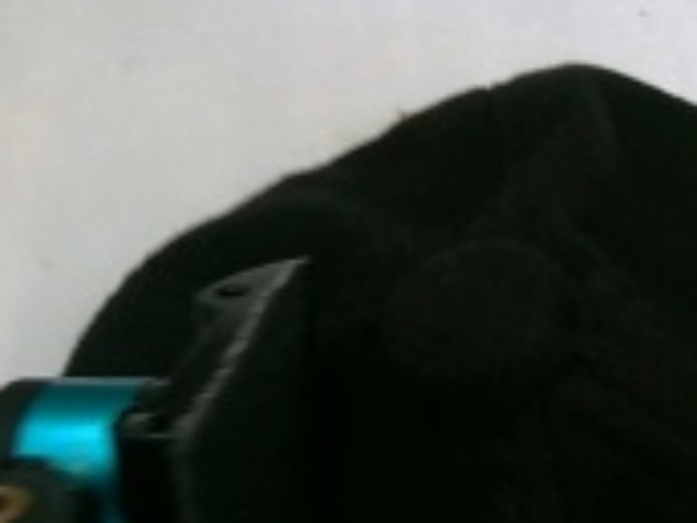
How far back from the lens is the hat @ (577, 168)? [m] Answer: 0.163 m.
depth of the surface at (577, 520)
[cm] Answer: 10.1 cm.
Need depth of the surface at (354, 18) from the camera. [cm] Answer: 27.8 cm.
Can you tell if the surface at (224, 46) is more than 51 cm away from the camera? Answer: Nope.
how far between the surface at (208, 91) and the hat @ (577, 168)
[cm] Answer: 13.3 cm.
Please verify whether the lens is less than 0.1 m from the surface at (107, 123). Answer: Nope.
